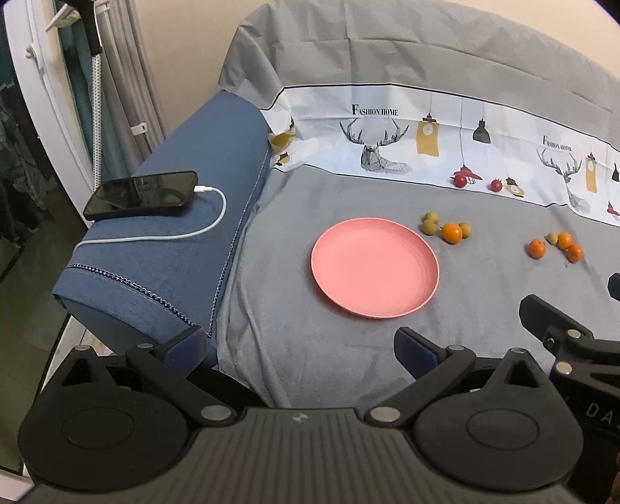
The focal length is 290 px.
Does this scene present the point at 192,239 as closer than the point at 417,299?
Yes

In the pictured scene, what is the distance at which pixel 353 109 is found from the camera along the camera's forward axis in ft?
2.212

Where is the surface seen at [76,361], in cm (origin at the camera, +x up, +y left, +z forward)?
(-3.4, 7.6, 7.0)

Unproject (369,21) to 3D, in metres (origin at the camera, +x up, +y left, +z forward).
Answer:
(0.590, -0.166, 0.519)

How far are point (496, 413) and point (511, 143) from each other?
868mm

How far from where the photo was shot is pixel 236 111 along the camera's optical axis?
0.573m

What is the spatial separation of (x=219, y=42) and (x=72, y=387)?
1.023 meters

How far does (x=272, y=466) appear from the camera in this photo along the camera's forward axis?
0.044 m

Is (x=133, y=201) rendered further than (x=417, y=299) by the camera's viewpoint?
No

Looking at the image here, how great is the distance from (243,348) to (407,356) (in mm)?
271

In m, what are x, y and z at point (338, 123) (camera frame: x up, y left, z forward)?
(0.362, -0.094, 0.701)

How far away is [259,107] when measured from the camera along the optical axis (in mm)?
624

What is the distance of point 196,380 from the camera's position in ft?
1.037

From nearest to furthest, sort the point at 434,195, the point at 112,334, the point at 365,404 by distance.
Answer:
1. the point at 112,334
2. the point at 365,404
3. the point at 434,195

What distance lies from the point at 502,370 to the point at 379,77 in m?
0.739

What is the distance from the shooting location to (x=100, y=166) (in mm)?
604

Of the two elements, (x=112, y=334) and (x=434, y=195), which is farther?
(x=434, y=195)

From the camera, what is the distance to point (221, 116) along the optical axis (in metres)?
0.541

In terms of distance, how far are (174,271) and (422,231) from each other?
1.399ft

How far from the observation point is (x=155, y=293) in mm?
270

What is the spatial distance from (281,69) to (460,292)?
0.639m

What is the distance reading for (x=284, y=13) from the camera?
1.737 feet

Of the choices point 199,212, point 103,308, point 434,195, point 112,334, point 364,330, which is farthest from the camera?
point 434,195
